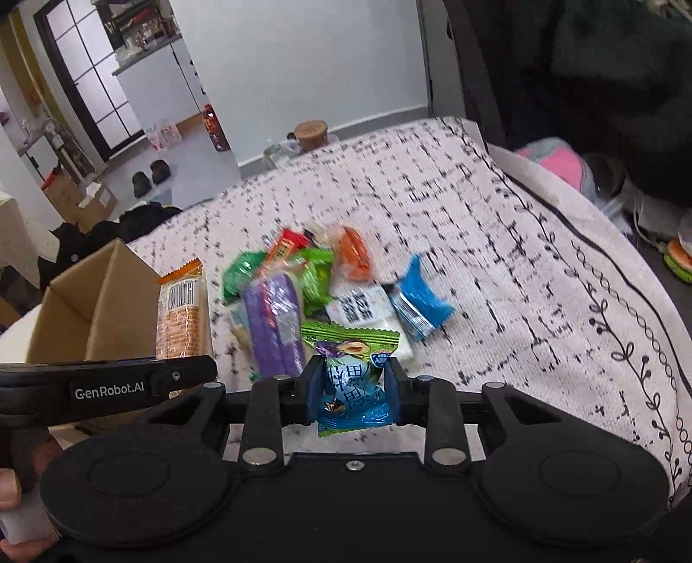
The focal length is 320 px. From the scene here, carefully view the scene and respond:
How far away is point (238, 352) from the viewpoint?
0.882 ft

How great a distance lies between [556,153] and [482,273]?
15.8 cm

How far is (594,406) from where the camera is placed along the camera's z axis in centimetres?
15.7

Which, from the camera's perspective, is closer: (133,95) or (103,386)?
(103,386)

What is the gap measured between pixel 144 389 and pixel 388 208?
0.876 ft

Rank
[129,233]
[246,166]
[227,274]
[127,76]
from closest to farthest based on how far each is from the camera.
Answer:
[227,274] → [129,233] → [246,166] → [127,76]

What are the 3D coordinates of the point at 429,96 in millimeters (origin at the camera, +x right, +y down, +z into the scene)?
(336, -861, 1265)

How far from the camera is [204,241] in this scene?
0.371m

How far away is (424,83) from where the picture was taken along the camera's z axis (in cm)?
122.1

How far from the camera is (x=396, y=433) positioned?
19.1 centimetres

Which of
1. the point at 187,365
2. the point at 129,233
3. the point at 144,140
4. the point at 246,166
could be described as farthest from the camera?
the point at 144,140

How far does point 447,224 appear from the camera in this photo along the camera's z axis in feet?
0.969

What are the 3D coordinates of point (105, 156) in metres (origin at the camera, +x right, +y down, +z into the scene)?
(-2.390, -1.230, 2.203)

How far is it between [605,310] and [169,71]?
2587 millimetres

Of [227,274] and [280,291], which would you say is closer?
[280,291]

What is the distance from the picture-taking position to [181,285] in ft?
0.646

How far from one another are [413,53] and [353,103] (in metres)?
0.355

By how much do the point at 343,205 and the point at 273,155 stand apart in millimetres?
953

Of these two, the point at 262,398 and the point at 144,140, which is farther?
the point at 144,140

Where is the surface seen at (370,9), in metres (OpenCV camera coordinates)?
(0.056, -1.079, 0.915)

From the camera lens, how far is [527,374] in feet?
0.627

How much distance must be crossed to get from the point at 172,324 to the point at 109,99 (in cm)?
313.2

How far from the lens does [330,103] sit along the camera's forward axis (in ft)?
3.985
